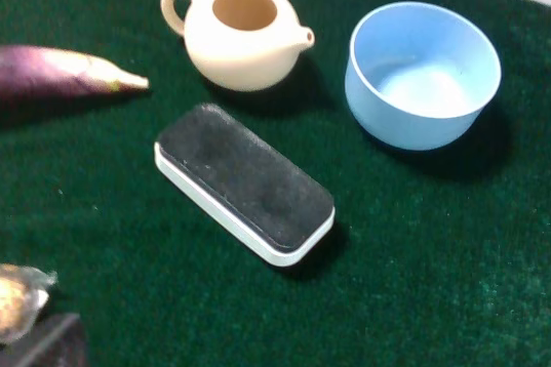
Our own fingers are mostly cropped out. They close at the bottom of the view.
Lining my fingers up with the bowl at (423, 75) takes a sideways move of 9.6 centimetres to the right.
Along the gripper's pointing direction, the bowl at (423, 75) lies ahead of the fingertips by 41.7 centimetres.
